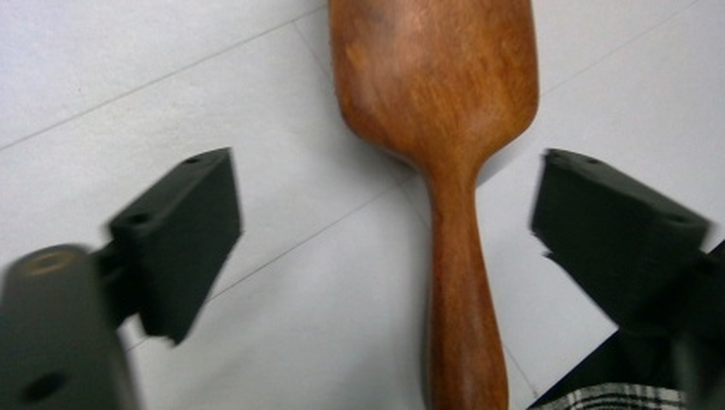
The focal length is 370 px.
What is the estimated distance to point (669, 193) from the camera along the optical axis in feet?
0.602

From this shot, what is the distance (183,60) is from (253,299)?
109mm

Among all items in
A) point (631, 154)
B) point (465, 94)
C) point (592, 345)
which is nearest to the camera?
point (465, 94)

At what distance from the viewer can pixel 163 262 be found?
6.9 centimetres

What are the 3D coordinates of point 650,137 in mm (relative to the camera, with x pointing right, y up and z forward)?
(148, 35, 189)

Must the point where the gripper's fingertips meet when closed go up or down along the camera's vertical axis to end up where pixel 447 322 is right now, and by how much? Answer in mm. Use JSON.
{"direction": "down", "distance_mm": 43}

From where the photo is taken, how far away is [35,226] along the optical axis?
140 millimetres

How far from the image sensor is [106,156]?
5.89 inches

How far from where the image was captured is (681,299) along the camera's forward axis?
0.069 meters

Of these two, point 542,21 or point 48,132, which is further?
point 542,21

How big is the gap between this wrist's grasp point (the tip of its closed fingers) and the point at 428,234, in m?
0.062

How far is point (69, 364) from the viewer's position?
48mm

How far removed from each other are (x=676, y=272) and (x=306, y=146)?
13.1 cm

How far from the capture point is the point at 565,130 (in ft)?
0.599

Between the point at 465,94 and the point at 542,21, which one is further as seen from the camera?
the point at 542,21

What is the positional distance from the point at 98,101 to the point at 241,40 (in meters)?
0.066

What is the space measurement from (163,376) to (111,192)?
0.074m

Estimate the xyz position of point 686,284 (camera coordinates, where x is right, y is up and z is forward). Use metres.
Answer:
(0.060, -0.015, 0.068)

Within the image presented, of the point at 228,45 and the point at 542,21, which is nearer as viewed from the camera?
the point at 228,45

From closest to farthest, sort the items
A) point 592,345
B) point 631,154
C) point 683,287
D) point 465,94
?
point 683,287
point 465,94
point 592,345
point 631,154

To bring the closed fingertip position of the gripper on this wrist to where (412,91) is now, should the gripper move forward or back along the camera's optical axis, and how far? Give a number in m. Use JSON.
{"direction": "forward", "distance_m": 0.024}

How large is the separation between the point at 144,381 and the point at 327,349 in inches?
2.66

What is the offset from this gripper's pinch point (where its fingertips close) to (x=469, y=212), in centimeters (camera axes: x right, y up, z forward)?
(3.3, -0.7, 2.3)

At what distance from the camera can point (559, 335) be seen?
162 millimetres

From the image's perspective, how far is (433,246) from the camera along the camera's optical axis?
0.130 metres

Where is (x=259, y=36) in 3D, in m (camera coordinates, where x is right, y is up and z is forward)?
(-0.048, 0.078, 0.170)
